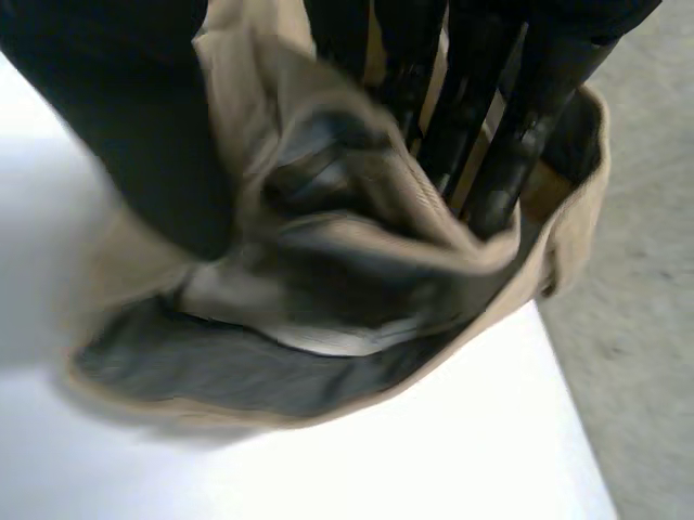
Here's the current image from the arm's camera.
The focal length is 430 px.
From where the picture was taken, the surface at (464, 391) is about 32.6 centimeters away.
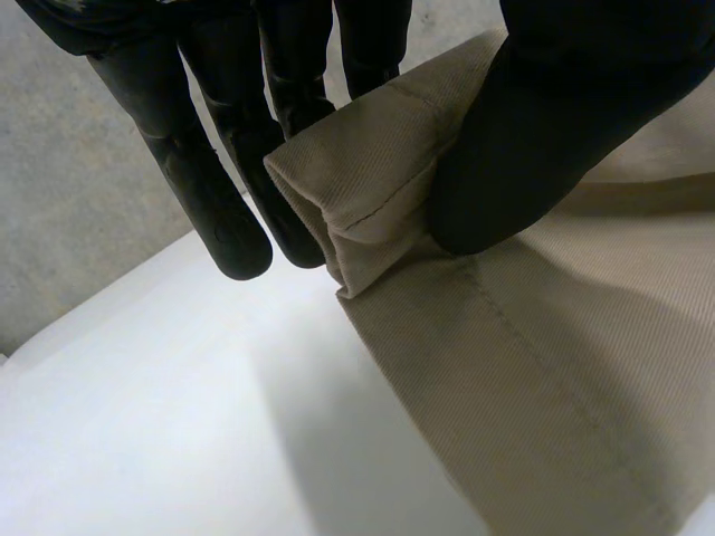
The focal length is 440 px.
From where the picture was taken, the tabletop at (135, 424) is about 26.6 centimeters away.
